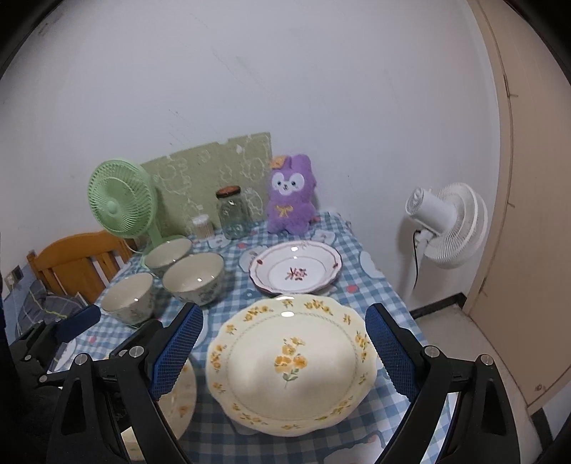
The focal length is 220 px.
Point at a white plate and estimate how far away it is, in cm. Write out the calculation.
Position in the image: (300, 266)
Opposite edges: (249, 268), (341, 265)
Span in the image = √((341 − 249)² + (268 − 265)²) = 92 px
Real span ≈ 17.6 cm
Depth = focal length × real span / span in the image = 220 × 17.6 / 92 = 42.1 cm
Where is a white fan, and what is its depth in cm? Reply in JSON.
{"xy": [453, 218], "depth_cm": 51.6}
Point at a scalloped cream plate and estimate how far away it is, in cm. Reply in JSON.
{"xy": [290, 366], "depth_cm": 25.5}
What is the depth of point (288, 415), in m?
0.189
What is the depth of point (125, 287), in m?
0.370
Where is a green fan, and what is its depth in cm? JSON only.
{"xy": [121, 193], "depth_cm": 39.6}
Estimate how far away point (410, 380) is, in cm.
6.1
